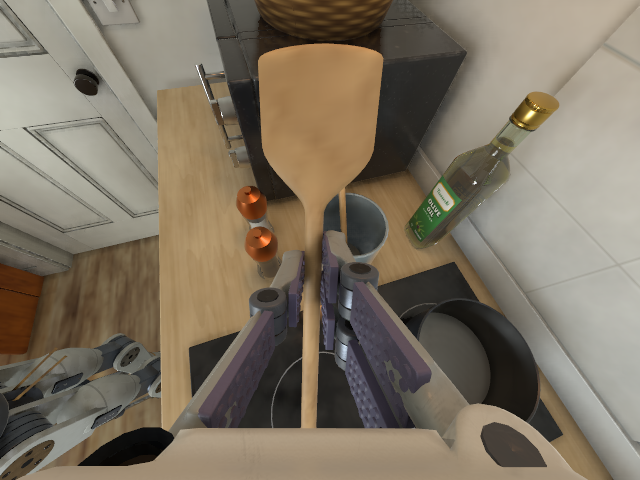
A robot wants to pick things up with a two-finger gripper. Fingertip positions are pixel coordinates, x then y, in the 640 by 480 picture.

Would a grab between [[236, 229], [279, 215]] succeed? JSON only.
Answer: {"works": false, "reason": "misses"}

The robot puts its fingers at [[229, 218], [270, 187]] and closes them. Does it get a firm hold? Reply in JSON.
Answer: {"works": true}

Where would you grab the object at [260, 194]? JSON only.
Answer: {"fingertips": [[230, 210], [272, 198]]}

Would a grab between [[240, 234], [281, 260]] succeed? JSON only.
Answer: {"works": true}

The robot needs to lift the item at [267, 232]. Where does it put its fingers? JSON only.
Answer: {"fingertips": [[239, 254], [283, 237]]}

